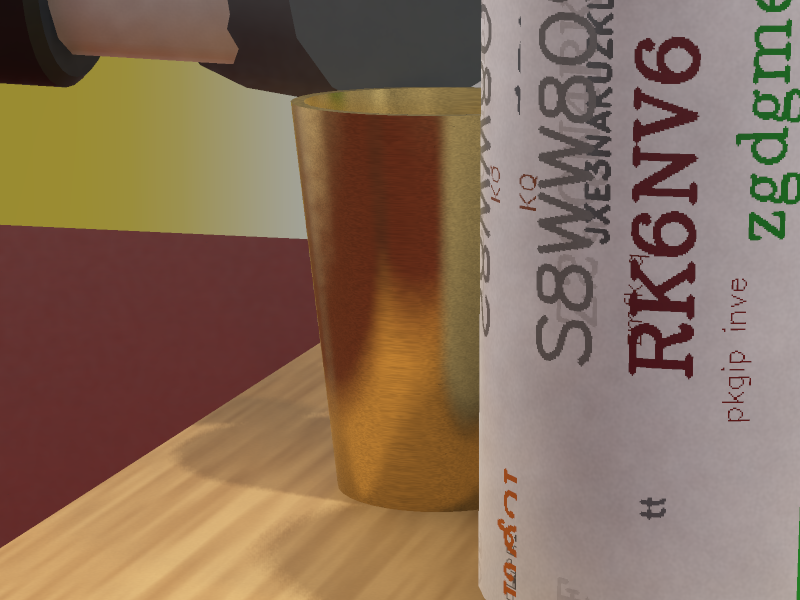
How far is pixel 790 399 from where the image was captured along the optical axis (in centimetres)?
36.7

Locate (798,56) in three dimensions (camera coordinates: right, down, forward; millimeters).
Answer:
(67, -41, 355)

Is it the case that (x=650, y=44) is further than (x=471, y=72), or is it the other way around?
(x=471, y=72)

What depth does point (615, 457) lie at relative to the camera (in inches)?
14.62

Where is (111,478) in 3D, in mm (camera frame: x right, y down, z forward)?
(-70, 43, 510)

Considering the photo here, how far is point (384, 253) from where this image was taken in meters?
0.466

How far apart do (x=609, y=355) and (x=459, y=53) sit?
17.7 cm

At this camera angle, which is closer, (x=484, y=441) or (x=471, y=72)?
(x=484, y=441)

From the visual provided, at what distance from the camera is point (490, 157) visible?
1.271 ft

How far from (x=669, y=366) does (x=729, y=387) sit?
0.036 ft

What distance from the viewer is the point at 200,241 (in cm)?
541.7

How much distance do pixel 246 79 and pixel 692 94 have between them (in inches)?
9.06

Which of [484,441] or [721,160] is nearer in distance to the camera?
[721,160]

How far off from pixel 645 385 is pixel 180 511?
0.153 meters

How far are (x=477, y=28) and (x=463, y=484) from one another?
12.1cm

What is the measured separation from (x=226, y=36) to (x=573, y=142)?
19.3cm

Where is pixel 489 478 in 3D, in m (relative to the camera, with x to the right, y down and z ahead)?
(0.017, 0.034, 0.399)

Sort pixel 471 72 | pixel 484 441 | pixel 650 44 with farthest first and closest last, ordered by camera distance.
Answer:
pixel 471 72, pixel 484 441, pixel 650 44

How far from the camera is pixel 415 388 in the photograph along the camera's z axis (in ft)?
1.554

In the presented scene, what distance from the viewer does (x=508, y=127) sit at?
0.379 m

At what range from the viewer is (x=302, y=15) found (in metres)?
0.505

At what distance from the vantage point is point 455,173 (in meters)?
0.459

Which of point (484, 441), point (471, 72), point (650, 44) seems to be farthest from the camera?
point (471, 72)
